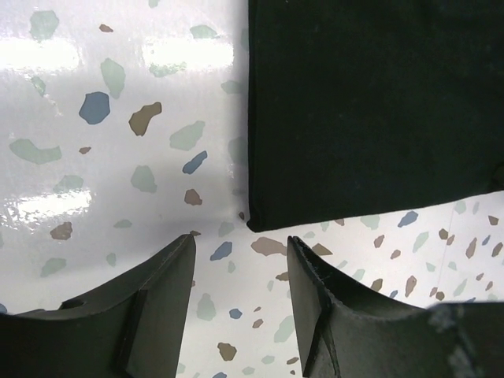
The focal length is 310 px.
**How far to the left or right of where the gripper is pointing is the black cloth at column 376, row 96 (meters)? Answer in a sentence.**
With respect to the gripper tips, the lateral displacement of the black cloth at column 376, row 96 is 0.081 meters right.

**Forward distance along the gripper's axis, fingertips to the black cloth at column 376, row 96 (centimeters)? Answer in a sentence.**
The approach depth from the fingertips to the black cloth at column 376, row 96 is about 8.5 centimeters.

